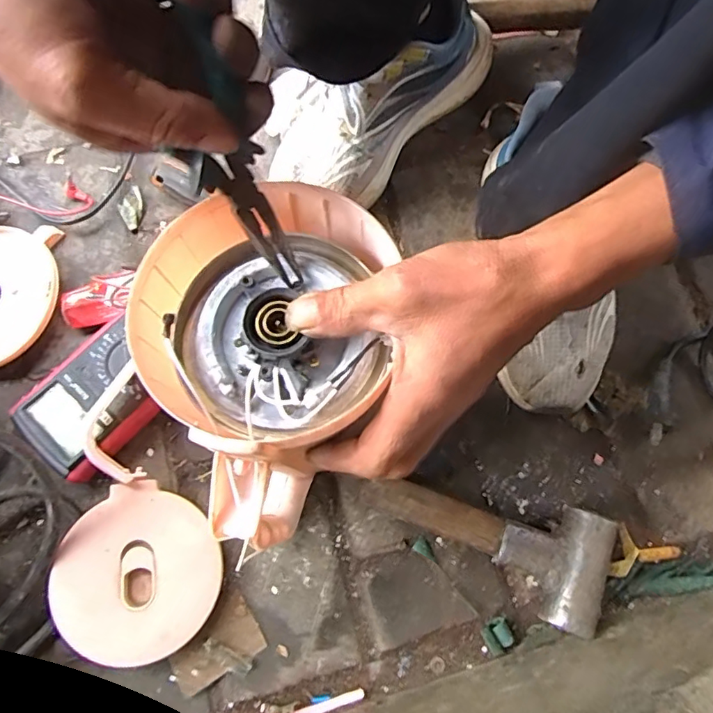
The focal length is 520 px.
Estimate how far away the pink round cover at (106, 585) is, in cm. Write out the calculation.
Endpoints: (138, 479), (137, 667)
Physical size ≈ 14.5 cm
Size in the image = √((138 − 137)² + (667 − 479)²) = 188 px
Distance from the camera = focal length × physical size ÷ size in the image = 520 × 14.5 ÷ 188 = 40.1 cm
